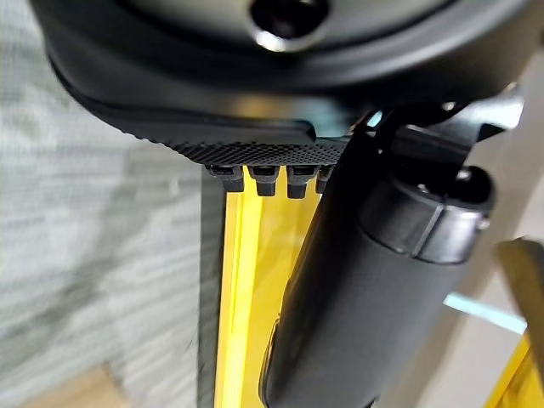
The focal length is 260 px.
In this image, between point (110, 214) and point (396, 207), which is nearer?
point (396, 207)

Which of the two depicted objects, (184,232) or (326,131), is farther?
(184,232)

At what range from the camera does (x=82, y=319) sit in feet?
2.131

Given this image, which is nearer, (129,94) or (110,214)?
(129,94)

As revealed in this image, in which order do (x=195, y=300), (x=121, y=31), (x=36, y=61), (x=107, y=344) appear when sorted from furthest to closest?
(x=195, y=300)
(x=107, y=344)
(x=36, y=61)
(x=121, y=31)

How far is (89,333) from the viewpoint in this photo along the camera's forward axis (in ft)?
2.204

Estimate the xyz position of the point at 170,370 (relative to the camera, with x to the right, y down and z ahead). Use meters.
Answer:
(-0.400, 0.544, 0.904)

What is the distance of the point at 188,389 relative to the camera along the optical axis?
995mm

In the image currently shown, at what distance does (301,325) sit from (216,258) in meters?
0.928

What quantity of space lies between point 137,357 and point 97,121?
68.0 cm

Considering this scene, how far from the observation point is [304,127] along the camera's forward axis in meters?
0.060

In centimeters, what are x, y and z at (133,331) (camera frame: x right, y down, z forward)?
(-44.8, 34.7, 76.3)

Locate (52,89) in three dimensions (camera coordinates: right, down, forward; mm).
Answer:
(-457, -244, 503)

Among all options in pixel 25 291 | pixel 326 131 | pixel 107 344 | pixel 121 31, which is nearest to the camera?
pixel 121 31

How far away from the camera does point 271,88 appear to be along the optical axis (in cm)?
4.7

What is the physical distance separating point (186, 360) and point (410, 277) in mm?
1113

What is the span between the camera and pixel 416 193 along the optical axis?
48 millimetres

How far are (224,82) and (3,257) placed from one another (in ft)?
2.385

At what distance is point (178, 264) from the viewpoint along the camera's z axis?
2.721 ft

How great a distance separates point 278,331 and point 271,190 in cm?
13.0

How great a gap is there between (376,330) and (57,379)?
0.902 m

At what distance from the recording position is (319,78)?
4.5 centimetres

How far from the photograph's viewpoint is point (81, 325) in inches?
25.64
